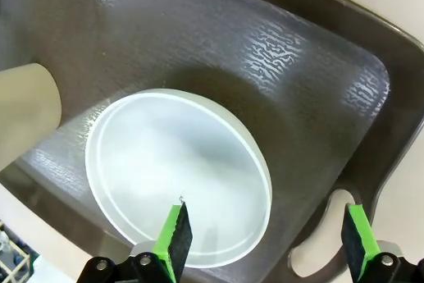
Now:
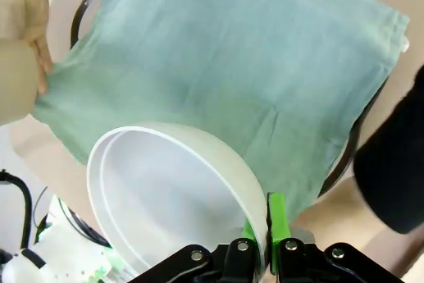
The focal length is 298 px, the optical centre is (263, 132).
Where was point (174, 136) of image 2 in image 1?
moved
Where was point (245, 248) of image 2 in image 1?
on the gripper
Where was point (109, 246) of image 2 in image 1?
hidden
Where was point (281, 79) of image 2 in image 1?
hidden
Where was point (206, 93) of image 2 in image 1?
hidden
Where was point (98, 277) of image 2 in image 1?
out of view
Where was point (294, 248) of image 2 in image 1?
on the gripper
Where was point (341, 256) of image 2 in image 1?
on the gripper
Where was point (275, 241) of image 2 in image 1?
on the gripper
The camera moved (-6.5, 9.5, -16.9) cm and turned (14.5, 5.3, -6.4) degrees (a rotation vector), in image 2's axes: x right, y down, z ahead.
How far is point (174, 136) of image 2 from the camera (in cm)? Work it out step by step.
In image 1: it moved, so can't triangulate
Depth ≈ 11.6 cm
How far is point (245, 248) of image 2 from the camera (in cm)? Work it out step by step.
In image 1: it moves with the camera, so can't triangulate
Depth ≈ 10.6 cm
